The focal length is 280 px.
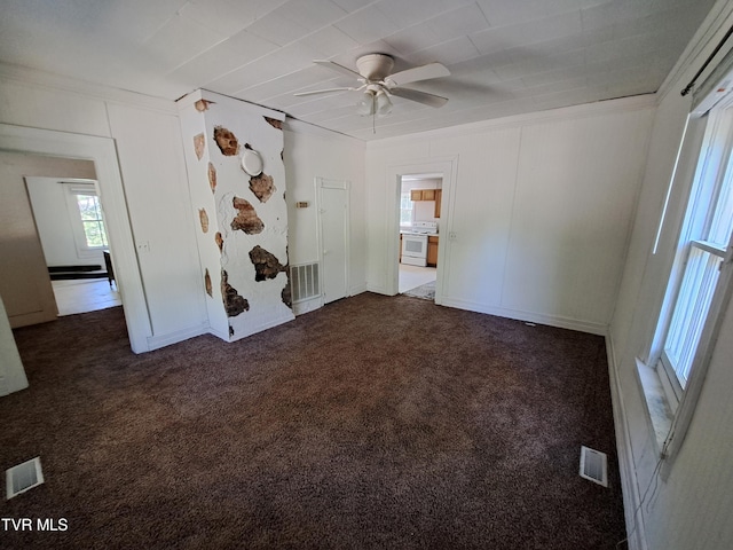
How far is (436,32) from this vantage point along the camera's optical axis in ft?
5.59

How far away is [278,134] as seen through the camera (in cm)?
325

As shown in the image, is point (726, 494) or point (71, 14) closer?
point (726, 494)

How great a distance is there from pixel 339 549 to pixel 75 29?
3136mm

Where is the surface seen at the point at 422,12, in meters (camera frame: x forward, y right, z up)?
(1.53, 0.30, 1.41)

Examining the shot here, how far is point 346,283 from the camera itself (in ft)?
15.3

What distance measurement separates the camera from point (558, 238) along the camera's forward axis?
3297mm

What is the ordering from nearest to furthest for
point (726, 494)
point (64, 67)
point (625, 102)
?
1. point (726, 494)
2. point (64, 67)
3. point (625, 102)

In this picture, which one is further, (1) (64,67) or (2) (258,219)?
(2) (258,219)

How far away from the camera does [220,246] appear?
295 centimetres

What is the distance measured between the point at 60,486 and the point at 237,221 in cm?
229

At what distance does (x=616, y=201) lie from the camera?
2.94 metres

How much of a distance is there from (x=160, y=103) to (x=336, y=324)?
116 inches

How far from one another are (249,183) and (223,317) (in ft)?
4.89

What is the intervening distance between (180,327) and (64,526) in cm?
208

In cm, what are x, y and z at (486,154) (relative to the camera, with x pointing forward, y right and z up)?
(358, 151, 152)

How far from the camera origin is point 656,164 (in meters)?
2.24

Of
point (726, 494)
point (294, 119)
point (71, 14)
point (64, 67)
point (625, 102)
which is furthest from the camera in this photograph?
point (294, 119)

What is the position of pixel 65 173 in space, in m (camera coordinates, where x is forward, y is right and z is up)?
(4.08, -4.31, 1.45)

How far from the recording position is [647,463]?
4.19ft

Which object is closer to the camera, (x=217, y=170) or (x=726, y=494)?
(x=726, y=494)

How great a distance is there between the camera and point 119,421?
6.46 ft

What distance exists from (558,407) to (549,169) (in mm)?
2544
